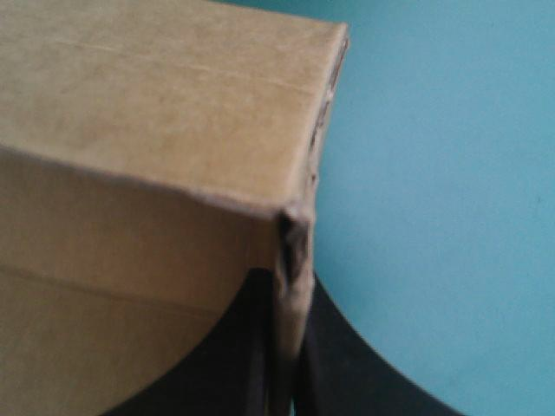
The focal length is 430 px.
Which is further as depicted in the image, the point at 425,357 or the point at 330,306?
the point at 425,357

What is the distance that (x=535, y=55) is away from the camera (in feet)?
0.822

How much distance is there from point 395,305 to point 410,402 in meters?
0.195

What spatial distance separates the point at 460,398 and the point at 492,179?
12.4 cm

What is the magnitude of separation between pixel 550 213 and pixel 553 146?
0.039 m

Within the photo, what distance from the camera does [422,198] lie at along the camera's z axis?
0.250m

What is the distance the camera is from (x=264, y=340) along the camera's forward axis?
85 millimetres

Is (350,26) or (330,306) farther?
(350,26)

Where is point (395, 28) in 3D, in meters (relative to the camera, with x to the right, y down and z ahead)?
(0.071, -0.095, 0.257)

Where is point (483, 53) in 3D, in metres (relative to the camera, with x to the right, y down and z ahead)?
(0.121, -0.079, 0.253)

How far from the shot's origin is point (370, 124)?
0.255 m

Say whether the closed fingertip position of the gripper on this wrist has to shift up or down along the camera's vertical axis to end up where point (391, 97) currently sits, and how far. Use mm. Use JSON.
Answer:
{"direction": "up", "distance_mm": 86}

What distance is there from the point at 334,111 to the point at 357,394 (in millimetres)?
209

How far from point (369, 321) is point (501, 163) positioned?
11.8cm

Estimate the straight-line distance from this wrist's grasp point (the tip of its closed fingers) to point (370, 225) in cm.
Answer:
14.1

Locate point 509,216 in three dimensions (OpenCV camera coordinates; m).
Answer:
(0.133, 0.016, 0.246)

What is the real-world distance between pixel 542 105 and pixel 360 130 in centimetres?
10.4

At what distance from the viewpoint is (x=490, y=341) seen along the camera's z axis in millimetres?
242

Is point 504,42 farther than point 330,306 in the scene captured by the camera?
Yes

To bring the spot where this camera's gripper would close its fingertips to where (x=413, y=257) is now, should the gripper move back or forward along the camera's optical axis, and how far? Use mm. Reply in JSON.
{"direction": "forward", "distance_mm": 126}

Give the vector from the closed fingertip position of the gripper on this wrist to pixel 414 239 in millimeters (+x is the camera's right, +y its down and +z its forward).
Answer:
(79, -2, 127)

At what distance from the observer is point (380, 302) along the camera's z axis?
0.248 meters

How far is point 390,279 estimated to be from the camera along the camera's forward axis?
0.816ft

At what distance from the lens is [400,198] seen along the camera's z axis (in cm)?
25.1

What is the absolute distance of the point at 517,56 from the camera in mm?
251
